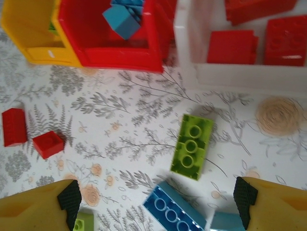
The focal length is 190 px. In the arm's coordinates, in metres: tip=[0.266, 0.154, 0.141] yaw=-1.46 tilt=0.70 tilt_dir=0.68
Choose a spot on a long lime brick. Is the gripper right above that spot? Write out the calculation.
Long lime brick: pixel (192, 145)
Spot straight below the gripper: (200, 162)
Error right in the picture ≈ -0.008 m
Error up in the picture ≈ 0.017 m
Picture right, in the arm's axes = (cos(yaw), sin(yaw)) = (cos(-1.46), sin(-1.46)) = (0.111, -0.994)
Picture up, in the arm's axes = (-sin(yaw), cos(yaw)) = (0.994, 0.111)
Move = error right × picture right + error up × picture up = -0.008 × (0.111, -0.994) + 0.017 × (0.994, 0.111) = (0.016, 0.010) m
New position = tip + move = (0.266, 0.154) + (0.016, 0.010) = (0.282, 0.164) m
Distance to move = √(0.016² + 0.010²) = 0.019 m
Lined up (within 0.02 m)? 0.019 < 0.02, so yes
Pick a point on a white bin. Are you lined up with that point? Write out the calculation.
White bin: pixel (230, 77)
Spot straight below the gripper: (200, 162)
Error right in the picture ≈ 0.035 m
Error up in the picture ≈ 0.079 m
Picture right, in the arm's axes = (cos(yaw), sin(yaw)) = (cos(-1.46), sin(-1.46)) = (0.111, -0.994)
Picture up, in the arm's axes = (-sin(yaw), cos(yaw)) = (0.994, 0.111)
Move = error right × picture right + error up × picture up = 0.035 × (0.111, -0.994) + 0.079 × (0.994, 0.111) = (0.082, -0.026) m
New position = tip + move = (0.266, 0.154) + (0.082, -0.026) = (0.348, 0.128) m
Distance to move = √(0.082² + (-0.026)²) = 0.086 m
Lined up (within 0.02 m)? 0.086 ≥ 0.02, so no
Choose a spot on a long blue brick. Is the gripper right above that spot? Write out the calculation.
Long blue brick: pixel (168, 209)
Spot straight below the gripper: (200, 162)
Error right in the picture ≈ -0.038 m
Error up in the picture ≈ -0.050 m
Picture right, in the arm's axes = (cos(yaw), sin(yaw)) = (cos(-1.46), sin(-1.46)) = (0.111, -0.994)
Picture up, in the arm's axes = (-sin(yaw), cos(yaw)) = (0.994, 0.111)
Move = error right × picture right + error up × picture up = -0.038 × (0.111, -0.994) + (-0.050) × (0.994, 0.111) = (-0.054, 0.032) m
New position = tip + move = (0.266, 0.154) + (-0.054, 0.032) = (0.212, 0.186) m
Distance to move = √((-0.054)² + 0.032²) = 0.063 m
Lined up (within 0.02 m)? 0.063 ≥ 0.02, so no
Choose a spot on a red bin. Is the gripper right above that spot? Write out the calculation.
Red bin: pixel (115, 57)
Spot straight below the gripper: (200, 162)
Error right in the picture ≈ -0.088 m
Error up in the picture ≈ 0.121 m
Picture right, in the arm's axes = (cos(yaw), sin(yaw)) = (cos(-1.46), sin(-1.46)) = (0.111, -0.994)
Picture up, in the arm's axes = (-sin(yaw), cos(yaw)) = (0.994, 0.111)
Move = error right × picture right + error up × picture up = -0.088 × (0.111, -0.994) + 0.121 × (0.994, 0.111) = (0.111, 0.101) m
New position = tip + move = (0.266, 0.154) + (0.111, 0.101) = (0.377, 0.255) m
Distance to move = √(0.111² + 0.101²) = 0.150 m
Lined up (within 0.02 m)? 0.150 ≥ 0.02, so no
